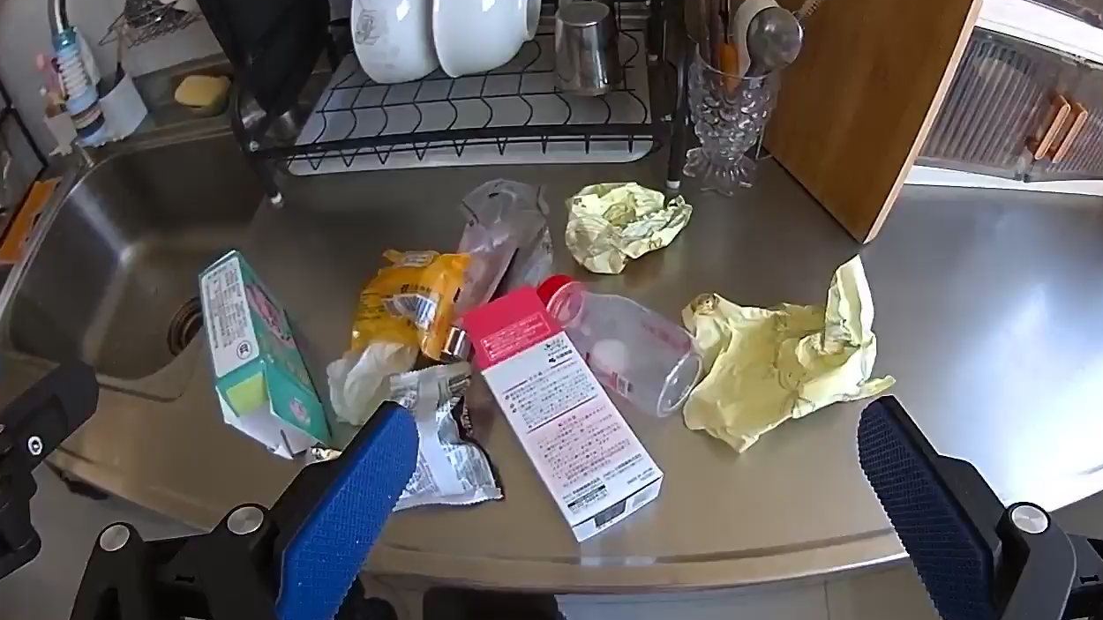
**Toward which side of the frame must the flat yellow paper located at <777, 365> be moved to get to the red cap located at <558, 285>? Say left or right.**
Left.

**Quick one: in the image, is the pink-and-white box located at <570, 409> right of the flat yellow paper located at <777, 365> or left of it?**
Left.

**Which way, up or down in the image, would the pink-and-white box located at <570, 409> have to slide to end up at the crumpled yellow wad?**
Up.

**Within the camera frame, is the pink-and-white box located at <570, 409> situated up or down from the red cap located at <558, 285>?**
Down.

